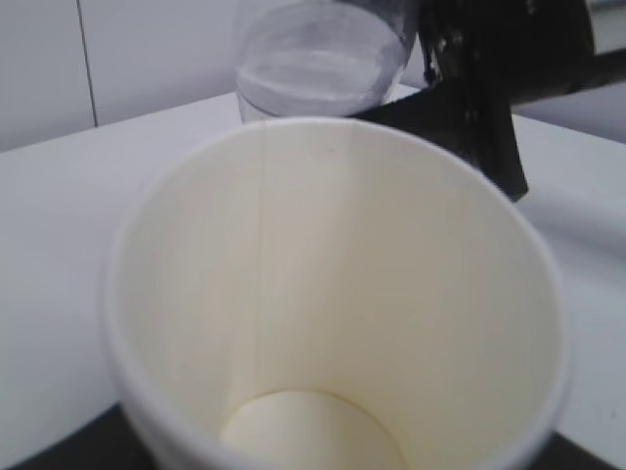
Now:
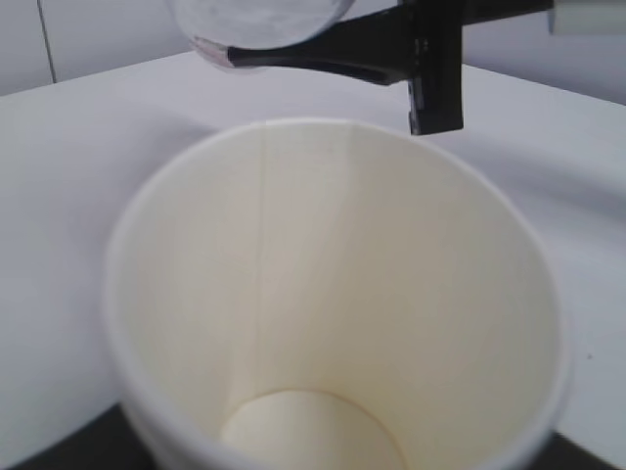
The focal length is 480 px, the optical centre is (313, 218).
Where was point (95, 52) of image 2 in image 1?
[134, 97]
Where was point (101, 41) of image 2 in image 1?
[140, 87]
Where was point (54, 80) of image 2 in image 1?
[95, 124]
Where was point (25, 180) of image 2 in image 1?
[70, 224]
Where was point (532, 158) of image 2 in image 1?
[554, 205]
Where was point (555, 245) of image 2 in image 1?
[577, 297]
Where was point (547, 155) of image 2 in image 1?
[569, 202]
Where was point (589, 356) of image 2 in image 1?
[610, 415]
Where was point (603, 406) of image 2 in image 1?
out of view
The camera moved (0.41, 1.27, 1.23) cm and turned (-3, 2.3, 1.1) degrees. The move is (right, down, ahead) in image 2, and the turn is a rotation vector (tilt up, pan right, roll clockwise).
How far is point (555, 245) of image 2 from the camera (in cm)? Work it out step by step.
Match in image 1: (577, 297)
Lens distortion: small
With the camera's turn undone = (577, 297) rotated by (3, -2.3, -1.1) degrees = (552, 265)
Parallax in y = 265 − 245 = 20 px
Pixels from centre = 265 − 218 = 47 px
Depth = (focal length × move down − pixels from centre × move ahead) / parallax = (480 × 1.27 − 47 × 1.23) / 20 = (609.6 − 57.81) / 20 = 551.79 / 20 = 27.6 cm
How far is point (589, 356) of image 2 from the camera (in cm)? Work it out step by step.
Match in image 1: (610, 415)
Lens distortion: small
With the camera's turn undone = (610, 415) rotated by (3, -2.3, -1.1) degrees = (582, 377)
Parallax in y = 377 − 356 = 21 px
Pixels from centre = 377 − 218 = 159 px
Depth = (focal length × move down − pixels from centre × move ahead) / parallax = (480 × 1.27 − 159 × 1.23) / 21 = (609.6 − 195.57) / 21 = 414.03 / 21 = 19.7 cm
